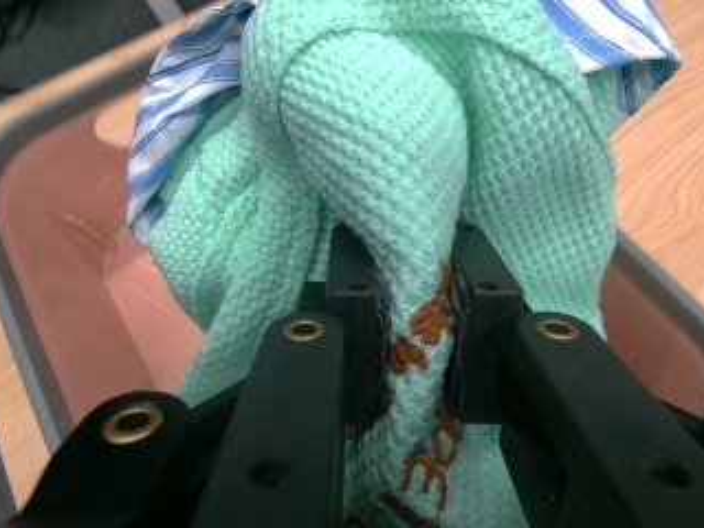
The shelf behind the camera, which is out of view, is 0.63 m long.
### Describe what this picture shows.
A black two-fingered gripper holds a mint-green textured cloth with brown stitching, next to blue-and-white striped fabric, above a pinkish bin with a grey rim on a wood-grain surface.

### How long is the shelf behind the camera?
0.63 m

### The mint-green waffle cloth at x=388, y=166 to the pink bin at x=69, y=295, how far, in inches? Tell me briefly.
Looks like 8in.

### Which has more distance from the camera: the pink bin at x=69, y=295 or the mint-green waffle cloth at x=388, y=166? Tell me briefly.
The farther one is the pink bin.

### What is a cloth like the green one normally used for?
Drying or wiping things.

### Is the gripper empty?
No, it's holding fabric.

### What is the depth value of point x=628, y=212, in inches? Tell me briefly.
11in.

